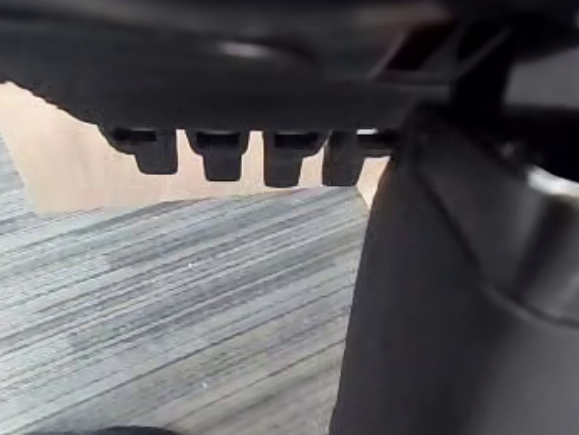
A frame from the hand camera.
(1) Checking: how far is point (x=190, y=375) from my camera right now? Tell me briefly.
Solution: Along the camera's viewing axis, point (x=190, y=375) is 23.1 inches out.
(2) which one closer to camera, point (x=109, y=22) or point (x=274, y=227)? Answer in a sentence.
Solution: Comparing point (x=109, y=22) and point (x=274, y=227), the smaller distance from the camera belongs to point (x=109, y=22).
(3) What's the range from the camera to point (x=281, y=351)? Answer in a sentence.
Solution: Relative to the camera, point (x=281, y=351) sits at a depth of 24.7 inches.
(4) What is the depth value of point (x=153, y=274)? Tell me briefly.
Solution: The photo places point (x=153, y=274) at a depth of 24.0 inches.
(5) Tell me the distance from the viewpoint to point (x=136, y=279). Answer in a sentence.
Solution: From where the picture was taken, point (x=136, y=279) is about 23.6 inches away.
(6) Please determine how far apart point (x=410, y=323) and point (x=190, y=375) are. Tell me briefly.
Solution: Point (x=410, y=323) and point (x=190, y=375) are 22.7 inches apart.
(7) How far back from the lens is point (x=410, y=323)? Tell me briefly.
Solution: Judging by eye, point (x=410, y=323) is 2.1 inches from the camera.
